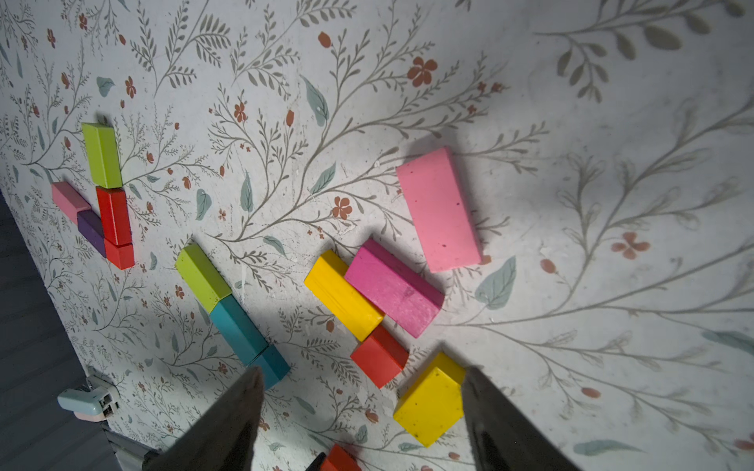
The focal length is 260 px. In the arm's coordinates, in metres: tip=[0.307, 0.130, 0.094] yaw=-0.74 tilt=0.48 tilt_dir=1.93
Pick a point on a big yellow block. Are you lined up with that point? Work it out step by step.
Big yellow block: at (352, 308)
Spot straight below the gripper: (418, 292)
Gap right in the image ≈ -0.046 m
Gap up in the image ≈ -0.021 m
Image right, in the arm's axes = (cos(yaw), sin(yaw)) = (cos(-0.74), sin(-0.74)) = (0.738, -0.674)
Image up, in the arm's axes = (-sin(yaw), cos(yaw)) = (0.674, 0.738)
Move = gap right × image right + gap up × image up = -0.046 × (0.738, -0.674) + (-0.021) × (0.674, 0.738) = (-0.048, 0.016) m
Target = tip + move = (0.307, 0.130) + (-0.048, 0.016) = (0.259, 0.146) m
Length of the move = √((-0.048)² + 0.016²) = 0.051 m
Lined up (within 0.02 m)? 0.051 ≥ 0.02, so no
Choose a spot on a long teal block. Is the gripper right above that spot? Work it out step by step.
Long teal block: at (234, 324)
Spot straight below the gripper: (418, 292)
Gap right in the image ≈ -0.172 m
Gap up in the image ≈ -0.070 m
Image right, in the arm's axes = (cos(yaw), sin(yaw)) = (cos(-0.74), sin(-0.74)) = (0.738, -0.674)
Image up, in the arm's axes = (-sin(yaw), cos(yaw)) = (0.674, 0.738)
Move = gap right × image right + gap up × image up = -0.172 × (0.738, -0.674) + (-0.070) × (0.674, 0.738) = (-0.174, 0.064) m
Target = tip + move = (0.307, 0.130) + (-0.174, 0.064) = (0.133, 0.194) m
Length of the move = √((-0.174)² + 0.064²) = 0.185 m
Lined up (within 0.02 m)? 0.185 ≥ 0.02, so no
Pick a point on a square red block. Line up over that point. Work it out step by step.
Square red block: at (381, 355)
Spot straight below the gripper: (418, 292)
Gap right in the image ≈ -0.023 m
Gap up in the image ≈ -0.051 m
Image right, in the arm's axes = (cos(yaw), sin(yaw)) = (cos(-0.74), sin(-0.74)) = (0.738, -0.674)
Image up, in the arm's axes = (-sin(yaw), cos(yaw)) = (0.674, 0.738)
Move = gap right × image right + gap up × image up = -0.023 × (0.738, -0.674) + (-0.051) × (0.674, 0.738) = (-0.051, -0.022) m
Target = tip + move = (0.307, 0.130) + (-0.051, -0.022) = (0.256, 0.108) m
Length of the move = √((-0.051)² + (-0.022)²) = 0.056 m
Lined up already (within 0.02 m)? 0.056 ≥ 0.02, so no
